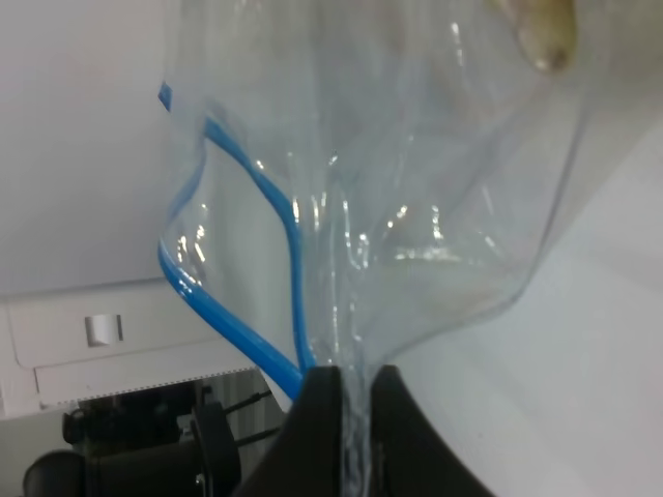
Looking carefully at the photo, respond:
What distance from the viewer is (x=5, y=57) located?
52.1 centimetres

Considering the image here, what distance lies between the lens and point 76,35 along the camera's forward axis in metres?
0.520

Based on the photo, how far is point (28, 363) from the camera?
1.206m

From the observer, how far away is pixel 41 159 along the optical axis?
57.8 centimetres

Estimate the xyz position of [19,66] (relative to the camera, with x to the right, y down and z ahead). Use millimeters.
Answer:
(-261, -151, 528)

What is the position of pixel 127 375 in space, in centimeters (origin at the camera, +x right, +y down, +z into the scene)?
(-40.8, 25.0, 125.9)

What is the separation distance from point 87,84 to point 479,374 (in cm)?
45.1

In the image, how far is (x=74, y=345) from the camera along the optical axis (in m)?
1.213

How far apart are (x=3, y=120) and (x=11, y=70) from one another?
46mm

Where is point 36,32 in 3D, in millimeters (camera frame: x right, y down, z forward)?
(-239, -175, 513)

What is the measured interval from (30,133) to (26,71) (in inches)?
2.21

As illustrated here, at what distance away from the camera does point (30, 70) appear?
1.742ft

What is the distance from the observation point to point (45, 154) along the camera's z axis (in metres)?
0.576

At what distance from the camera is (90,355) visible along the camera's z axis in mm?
1227

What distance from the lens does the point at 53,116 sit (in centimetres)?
55.7
